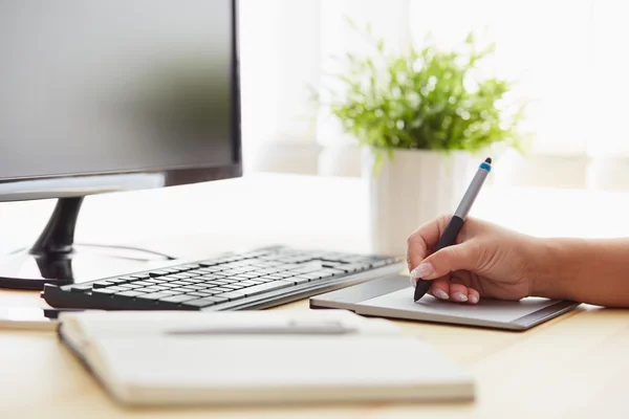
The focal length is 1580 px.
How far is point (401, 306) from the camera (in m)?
1.29
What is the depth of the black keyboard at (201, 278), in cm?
132.4
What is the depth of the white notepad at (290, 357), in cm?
104.7
